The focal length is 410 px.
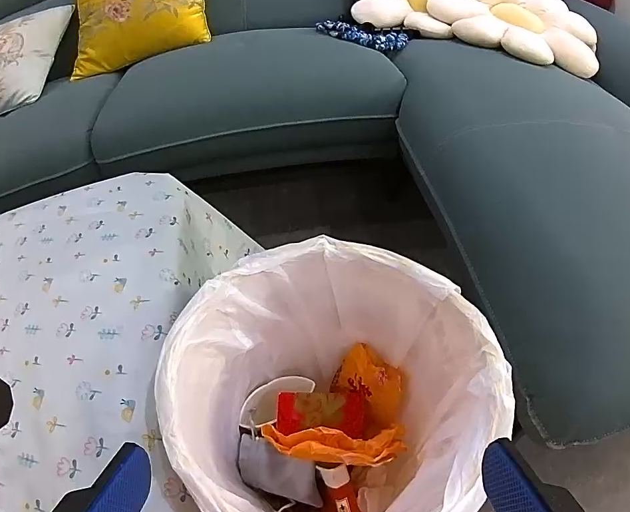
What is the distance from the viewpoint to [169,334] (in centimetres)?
28.4

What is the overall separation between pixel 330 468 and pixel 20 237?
1.532 ft

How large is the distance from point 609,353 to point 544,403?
0.313 feet

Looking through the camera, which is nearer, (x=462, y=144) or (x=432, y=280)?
(x=432, y=280)

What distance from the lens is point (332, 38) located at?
964 millimetres

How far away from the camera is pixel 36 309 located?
1.145ft

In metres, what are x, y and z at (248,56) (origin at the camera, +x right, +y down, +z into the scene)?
(-0.153, -0.478, 0.889)

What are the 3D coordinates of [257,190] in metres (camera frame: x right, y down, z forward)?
(-0.162, -0.191, 1.167)

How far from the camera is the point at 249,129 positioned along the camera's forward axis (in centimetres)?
82.7

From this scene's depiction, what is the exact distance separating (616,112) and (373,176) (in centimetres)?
71.3

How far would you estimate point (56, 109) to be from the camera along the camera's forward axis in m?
0.848

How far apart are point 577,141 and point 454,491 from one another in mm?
644

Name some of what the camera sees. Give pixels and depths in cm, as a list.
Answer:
- lined bin [449,311]: 32.1 cm

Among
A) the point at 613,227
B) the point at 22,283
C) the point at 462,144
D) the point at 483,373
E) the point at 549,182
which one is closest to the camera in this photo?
the point at 483,373

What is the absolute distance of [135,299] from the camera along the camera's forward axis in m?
0.350

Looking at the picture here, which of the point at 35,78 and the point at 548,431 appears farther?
the point at 35,78

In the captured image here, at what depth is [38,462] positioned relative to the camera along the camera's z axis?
240mm

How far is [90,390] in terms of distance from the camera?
0.286m
